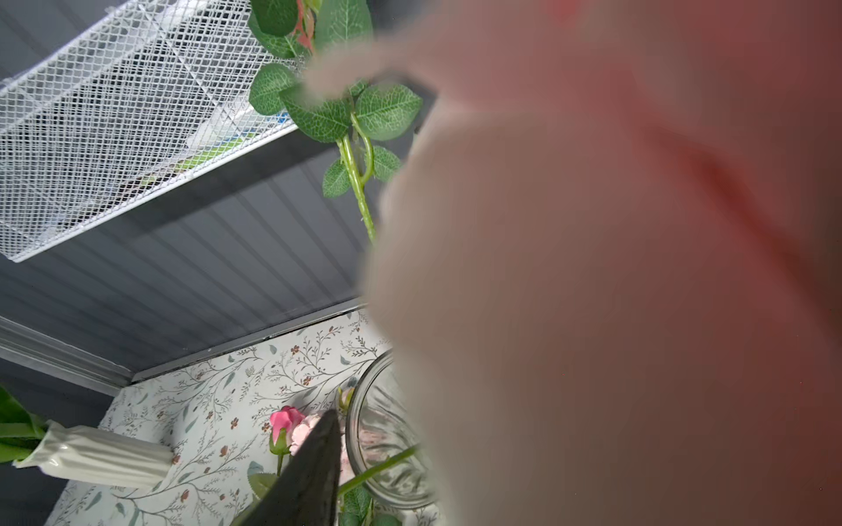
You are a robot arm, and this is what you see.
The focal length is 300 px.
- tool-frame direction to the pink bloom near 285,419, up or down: down
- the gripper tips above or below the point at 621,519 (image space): above
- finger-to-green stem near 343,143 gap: 15.3 cm
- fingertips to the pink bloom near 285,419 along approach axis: 22.9 cm
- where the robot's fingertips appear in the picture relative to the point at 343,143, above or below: below
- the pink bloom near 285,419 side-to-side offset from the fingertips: 18.5 cm left
